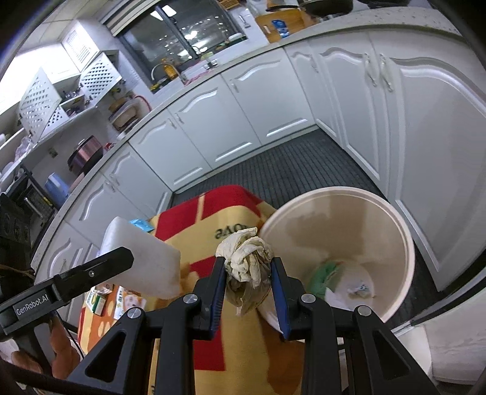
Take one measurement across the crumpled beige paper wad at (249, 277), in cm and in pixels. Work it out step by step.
True span ~ 5.4 cm
Opposite edges: (238, 230), (257, 307)
Span in the image = sqrt((257 - 238)**2 + (307 - 230)**2) = 79 px
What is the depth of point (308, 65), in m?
0.711
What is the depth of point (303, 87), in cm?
102.4
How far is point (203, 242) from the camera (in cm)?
28.8
